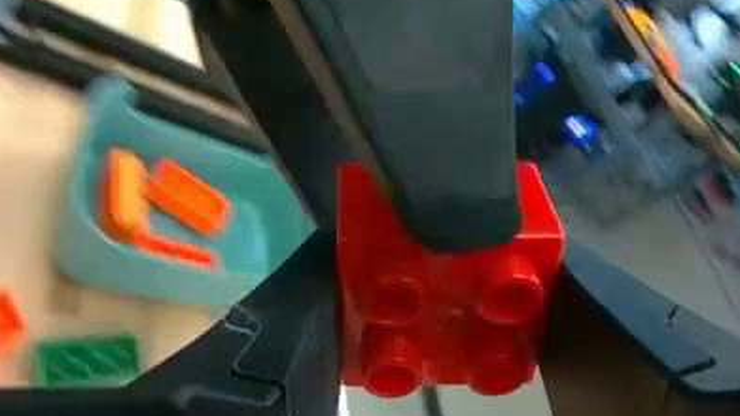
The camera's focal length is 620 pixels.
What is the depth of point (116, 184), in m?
0.462
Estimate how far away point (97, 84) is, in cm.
52.7
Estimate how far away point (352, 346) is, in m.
0.092
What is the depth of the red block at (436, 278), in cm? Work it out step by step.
Physical size: about 3.1 cm
Edges: (339, 280), (555, 277)
Size in pixels = sqrt((555 - 339)^2 + (280 - 277)^2) = 216 px
Distance from the camera = focal length * physical size / size in pixels = 620 * 3.1 / 216 = 8.9 cm
